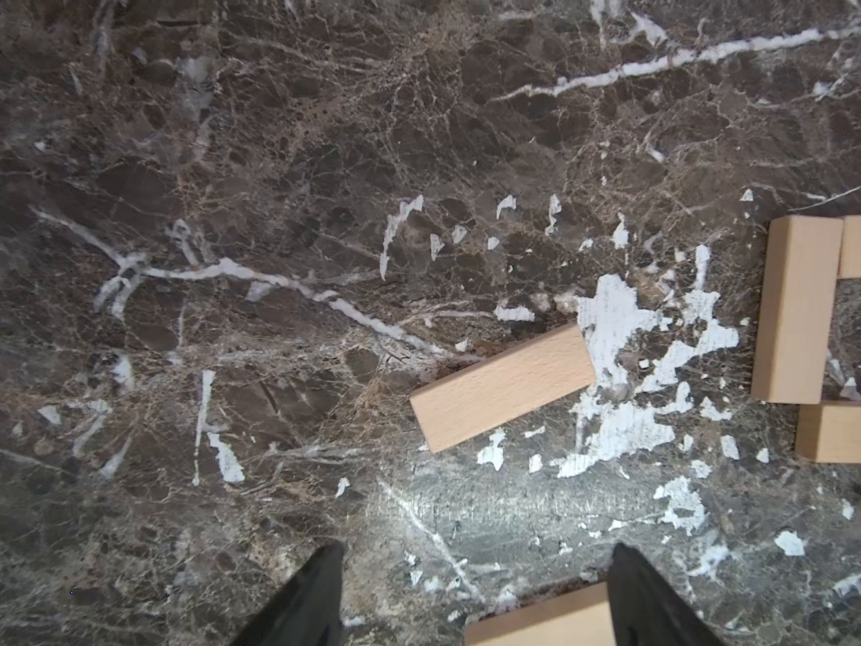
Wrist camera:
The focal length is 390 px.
(1) Compared with the jaws, is the plank at (846, 431) on the left or the right?
Solution: Right
(2) What's the forward offset of the plank at (846, 431) from the fingertips along the tool axis?
Solution: 10.4 centimetres
(3) Range to the block at (804, 240)?
Solution: 19.6 centimetres
(4) lateral offset of the block at (804, 240) from the gripper fingers?
Solution: 16.5 centimetres right
(5) What vertical jog, in the gripper's own frame, puts the fingertips in line with the block at (804, 240)?
Solution: 4.5 centimetres up
